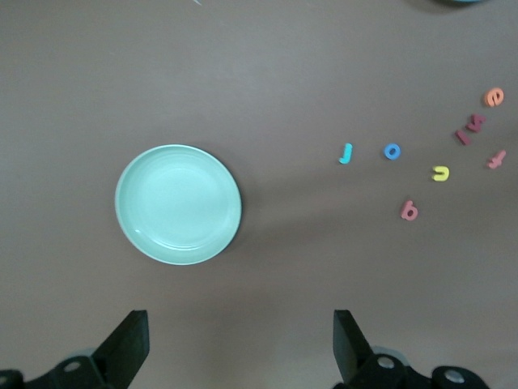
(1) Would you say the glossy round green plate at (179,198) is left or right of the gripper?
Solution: left
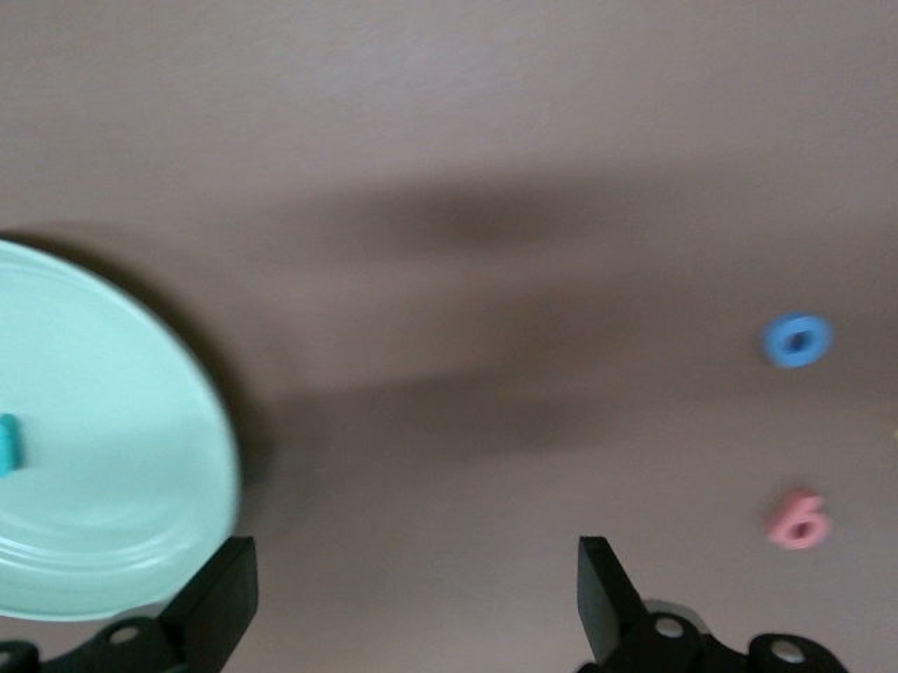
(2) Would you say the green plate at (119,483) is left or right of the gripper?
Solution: left
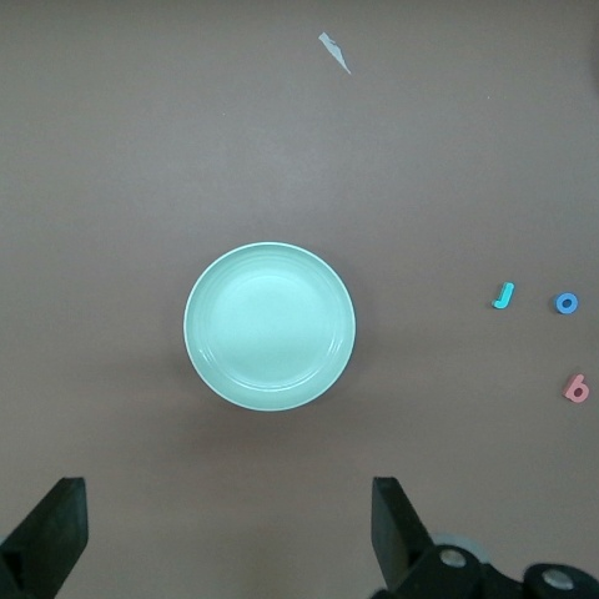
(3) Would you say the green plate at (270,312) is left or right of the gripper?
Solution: right
